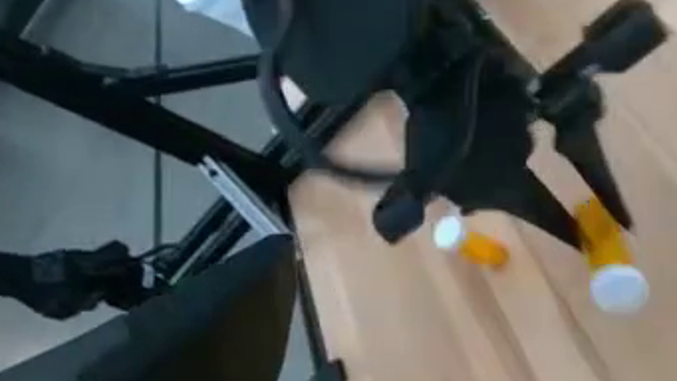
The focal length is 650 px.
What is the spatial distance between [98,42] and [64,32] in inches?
18.63

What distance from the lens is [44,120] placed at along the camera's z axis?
5292 mm

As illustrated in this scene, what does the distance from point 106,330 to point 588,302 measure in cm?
40.6

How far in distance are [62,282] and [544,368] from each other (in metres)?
0.59

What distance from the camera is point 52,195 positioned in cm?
447.4

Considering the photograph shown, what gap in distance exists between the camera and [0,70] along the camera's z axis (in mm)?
614

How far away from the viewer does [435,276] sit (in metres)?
0.55

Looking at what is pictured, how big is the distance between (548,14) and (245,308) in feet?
1.78

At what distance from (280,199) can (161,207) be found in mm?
2560

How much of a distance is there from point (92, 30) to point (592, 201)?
567.1 centimetres

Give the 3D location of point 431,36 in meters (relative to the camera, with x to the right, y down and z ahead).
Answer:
(0.044, -0.072, 0.294)

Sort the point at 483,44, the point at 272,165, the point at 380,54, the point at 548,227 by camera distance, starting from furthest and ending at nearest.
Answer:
the point at 272,165 → the point at 548,227 → the point at 483,44 → the point at 380,54

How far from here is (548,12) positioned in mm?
558

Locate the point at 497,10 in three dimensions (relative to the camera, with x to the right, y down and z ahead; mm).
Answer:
(160, -180, 618)

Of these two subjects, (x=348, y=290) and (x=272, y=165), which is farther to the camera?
(x=272, y=165)

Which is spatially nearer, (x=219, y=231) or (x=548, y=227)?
(x=548, y=227)

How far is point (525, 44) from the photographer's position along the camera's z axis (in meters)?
0.57

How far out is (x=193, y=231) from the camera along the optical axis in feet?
2.89

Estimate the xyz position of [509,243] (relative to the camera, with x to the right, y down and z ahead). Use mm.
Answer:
(136, 42, 498)

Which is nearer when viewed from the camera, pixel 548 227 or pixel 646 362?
pixel 548 227

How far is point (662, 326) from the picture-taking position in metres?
0.38

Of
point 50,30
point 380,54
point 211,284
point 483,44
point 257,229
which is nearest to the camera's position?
point 211,284

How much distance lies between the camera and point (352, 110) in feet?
2.42
